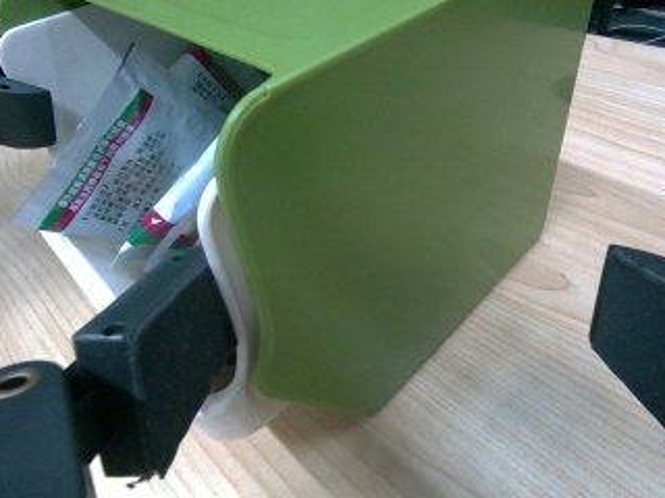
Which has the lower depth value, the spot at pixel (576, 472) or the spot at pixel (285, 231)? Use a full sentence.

In this photo, of the spot at pixel (576, 472) and the spot at pixel (285, 231), the one closer to the camera is the spot at pixel (285, 231).

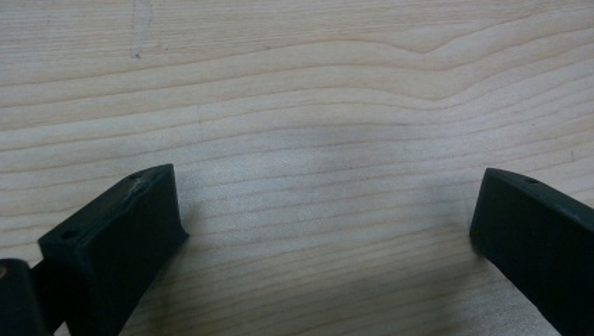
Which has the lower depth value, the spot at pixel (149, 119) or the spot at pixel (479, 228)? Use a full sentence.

In this photo, of the spot at pixel (149, 119) and the spot at pixel (479, 228), the one closer to the camera is the spot at pixel (479, 228).

